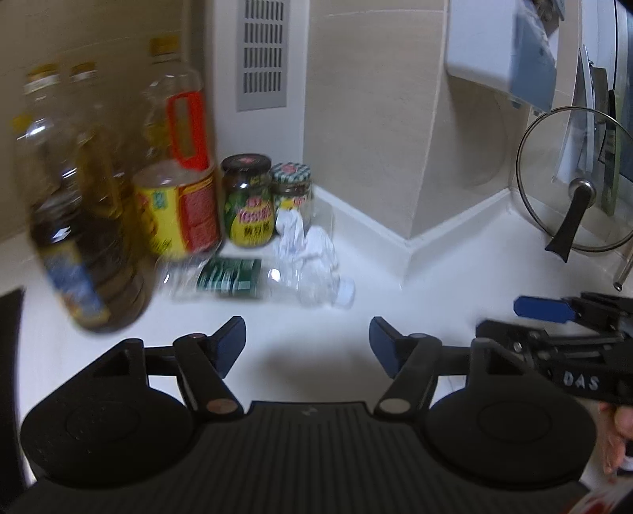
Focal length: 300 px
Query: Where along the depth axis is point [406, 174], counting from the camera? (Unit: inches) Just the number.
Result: 12.4
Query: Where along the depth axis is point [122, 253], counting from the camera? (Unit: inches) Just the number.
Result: 10.4
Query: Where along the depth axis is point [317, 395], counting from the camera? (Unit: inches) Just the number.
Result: 9.5
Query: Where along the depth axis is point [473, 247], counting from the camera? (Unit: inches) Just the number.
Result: 17.6
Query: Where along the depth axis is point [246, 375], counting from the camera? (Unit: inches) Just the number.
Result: 10.0
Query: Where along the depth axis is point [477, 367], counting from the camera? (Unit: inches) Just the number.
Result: 2.8
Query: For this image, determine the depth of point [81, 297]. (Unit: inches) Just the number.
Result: 8.8
